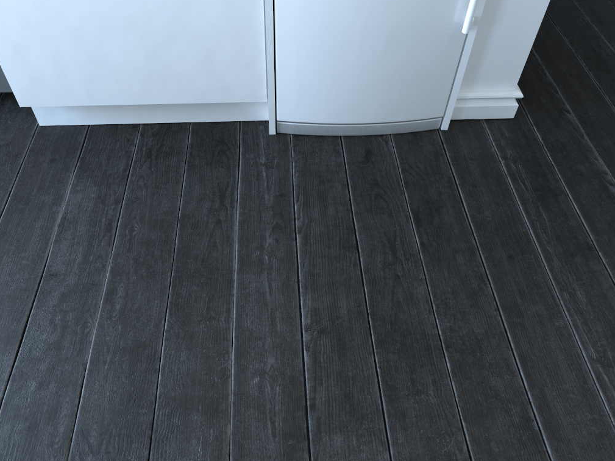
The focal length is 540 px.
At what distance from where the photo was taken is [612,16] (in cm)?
235

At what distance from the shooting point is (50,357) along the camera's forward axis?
134cm

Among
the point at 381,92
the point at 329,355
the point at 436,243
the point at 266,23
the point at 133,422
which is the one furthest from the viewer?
the point at 381,92

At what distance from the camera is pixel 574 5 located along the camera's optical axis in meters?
2.40

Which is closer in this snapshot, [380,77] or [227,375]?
[227,375]

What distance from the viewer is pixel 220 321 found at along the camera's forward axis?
141 cm

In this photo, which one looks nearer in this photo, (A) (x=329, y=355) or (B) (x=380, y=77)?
(A) (x=329, y=355)

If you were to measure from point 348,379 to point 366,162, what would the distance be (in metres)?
0.72

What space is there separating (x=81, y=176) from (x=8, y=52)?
1.37 ft

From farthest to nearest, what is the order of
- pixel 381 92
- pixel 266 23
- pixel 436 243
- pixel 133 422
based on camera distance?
pixel 381 92 → pixel 436 243 → pixel 266 23 → pixel 133 422

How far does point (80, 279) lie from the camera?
57.8 inches

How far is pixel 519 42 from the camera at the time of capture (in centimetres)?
166

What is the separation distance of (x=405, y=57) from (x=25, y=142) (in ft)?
4.18

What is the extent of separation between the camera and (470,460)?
4.08 feet

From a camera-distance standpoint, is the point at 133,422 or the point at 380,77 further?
the point at 380,77

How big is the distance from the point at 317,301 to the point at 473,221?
0.54 metres

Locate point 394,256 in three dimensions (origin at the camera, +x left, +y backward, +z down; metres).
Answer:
(-0.25, -1.54, 0.07)

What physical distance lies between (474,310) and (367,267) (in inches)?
11.8

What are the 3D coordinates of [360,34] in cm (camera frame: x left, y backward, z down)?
(-15, -149, -56)

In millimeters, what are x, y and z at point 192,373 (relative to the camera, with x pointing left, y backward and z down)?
(272, -1325, 337)

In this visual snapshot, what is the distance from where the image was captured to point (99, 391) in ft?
4.25

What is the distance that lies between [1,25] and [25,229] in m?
0.58

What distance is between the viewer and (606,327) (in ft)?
4.68
